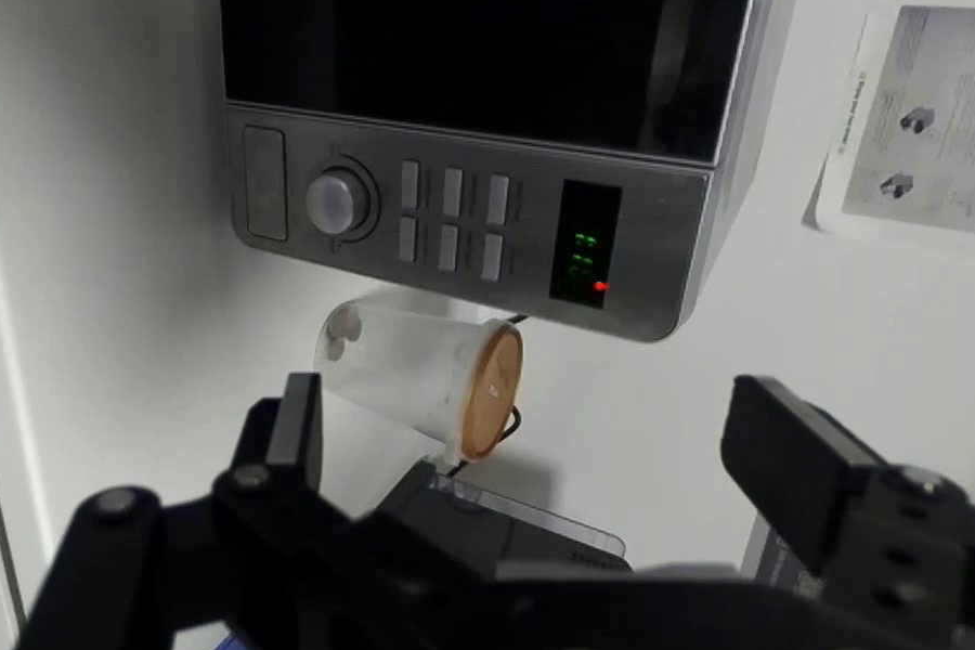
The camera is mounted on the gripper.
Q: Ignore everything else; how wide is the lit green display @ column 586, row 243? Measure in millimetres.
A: approximately 22 mm
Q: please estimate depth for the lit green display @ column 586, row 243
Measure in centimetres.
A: approximately 31.3 cm
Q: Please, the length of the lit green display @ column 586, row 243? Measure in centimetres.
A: approximately 4.9 cm
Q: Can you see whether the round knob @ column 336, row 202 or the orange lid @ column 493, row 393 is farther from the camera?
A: the orange lid
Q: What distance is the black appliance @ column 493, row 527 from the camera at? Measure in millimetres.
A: approximately 755 mm
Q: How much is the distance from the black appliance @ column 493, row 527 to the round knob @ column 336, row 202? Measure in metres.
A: approximately 0.487 m
